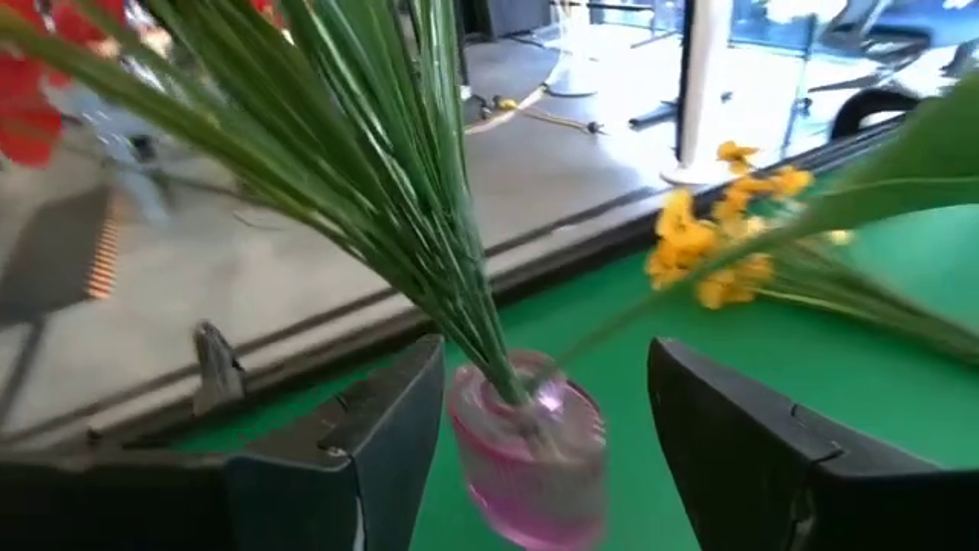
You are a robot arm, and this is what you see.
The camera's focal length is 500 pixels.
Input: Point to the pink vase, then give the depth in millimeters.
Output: x=528, y=446, 155 mm
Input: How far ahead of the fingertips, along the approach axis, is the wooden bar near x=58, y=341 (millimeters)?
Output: not in this picture
